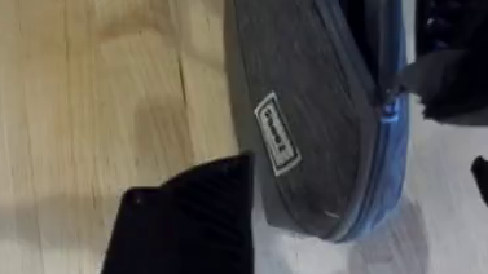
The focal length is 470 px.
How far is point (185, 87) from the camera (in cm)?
29.7
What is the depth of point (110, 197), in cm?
27.6
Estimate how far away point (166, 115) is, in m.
0.291
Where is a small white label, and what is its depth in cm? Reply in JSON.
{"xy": [282, 151], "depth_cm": 23.2}
